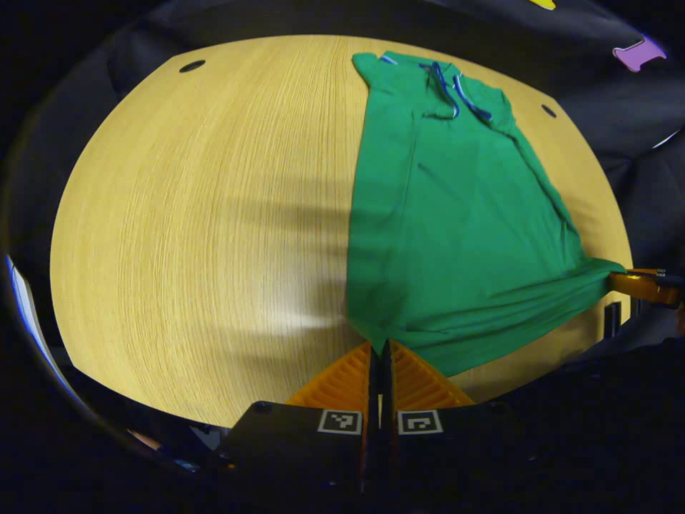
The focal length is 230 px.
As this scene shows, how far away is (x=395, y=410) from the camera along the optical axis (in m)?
0.073

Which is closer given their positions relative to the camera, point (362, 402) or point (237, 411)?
point (362, 402)

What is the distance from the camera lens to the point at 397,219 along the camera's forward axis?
21.7 centimetres

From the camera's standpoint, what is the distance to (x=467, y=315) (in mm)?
198

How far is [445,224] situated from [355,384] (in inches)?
7.74

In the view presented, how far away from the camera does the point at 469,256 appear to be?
0.706ft

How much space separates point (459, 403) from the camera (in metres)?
0.069

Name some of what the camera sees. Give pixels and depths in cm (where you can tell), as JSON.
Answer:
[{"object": "green polo shirt", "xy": [452, 214], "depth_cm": 22.4}, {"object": "wooden table", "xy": [206, 214]}]

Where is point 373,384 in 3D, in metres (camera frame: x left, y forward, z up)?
(-0.013, 0.099, -0.074)

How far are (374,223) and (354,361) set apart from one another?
14.4 cm

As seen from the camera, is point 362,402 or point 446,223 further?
point 446,223

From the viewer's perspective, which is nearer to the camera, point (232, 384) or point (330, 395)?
point (330, 395)

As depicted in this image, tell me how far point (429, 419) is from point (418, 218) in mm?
203

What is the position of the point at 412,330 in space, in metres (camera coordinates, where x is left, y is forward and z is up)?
(-0.063, 0.195, -0.079)

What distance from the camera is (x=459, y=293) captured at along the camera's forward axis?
8.05 inches

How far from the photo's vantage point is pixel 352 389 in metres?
0.093

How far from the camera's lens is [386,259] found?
8.19 inches
